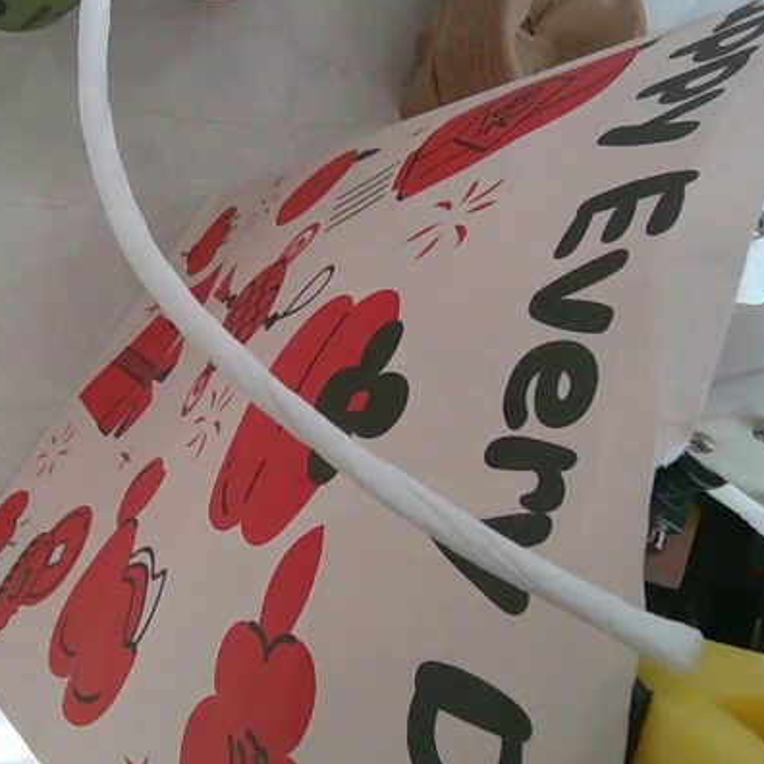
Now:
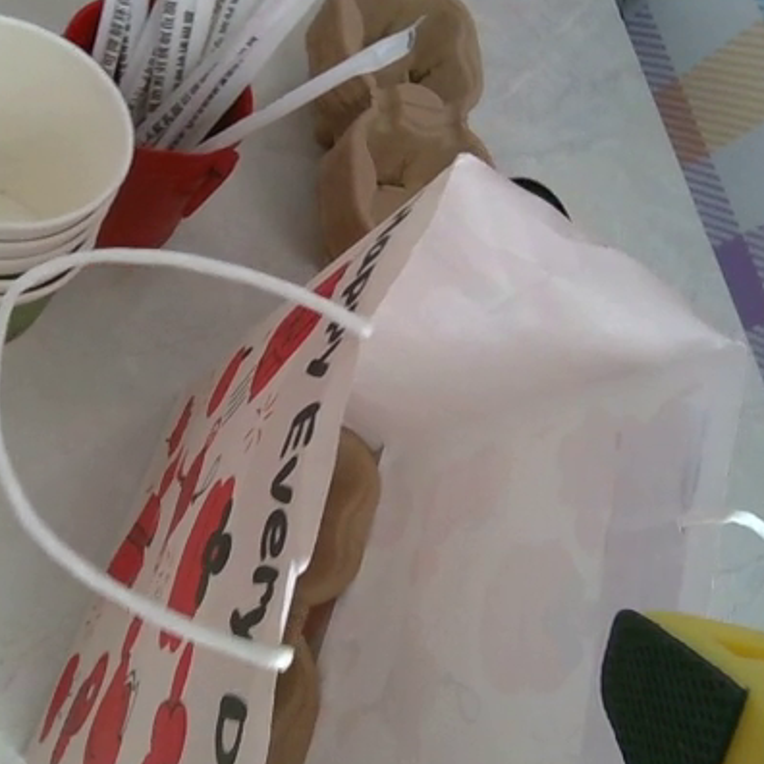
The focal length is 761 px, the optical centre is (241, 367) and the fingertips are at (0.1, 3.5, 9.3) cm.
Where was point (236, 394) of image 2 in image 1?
[353, 195]
